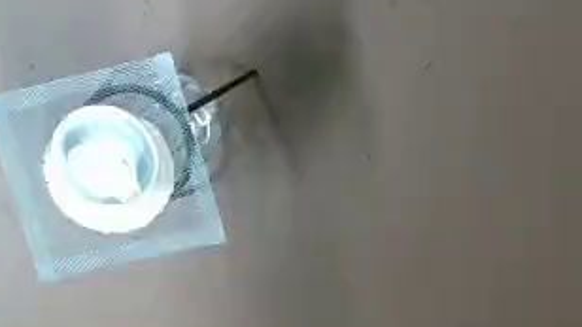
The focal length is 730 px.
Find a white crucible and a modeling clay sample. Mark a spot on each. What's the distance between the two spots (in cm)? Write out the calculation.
White crucible: pixel (72, 178), depth: about 46.4 cm
Modeling clay sample: pixel (108, 171), depth: about 46.2 cm
Gap in the image plane: about 2.4 cm
Depth gap = 46.4 - 46.2 = 0.2 cm
Straight-line distance = sqrt(gap in the image plane^2 + depth gap^2) = sqrt(2.4^2 + 0.2^2) = 2.4 cm
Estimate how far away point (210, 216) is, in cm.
46.9
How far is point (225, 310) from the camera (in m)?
0.62
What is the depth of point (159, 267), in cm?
61.7
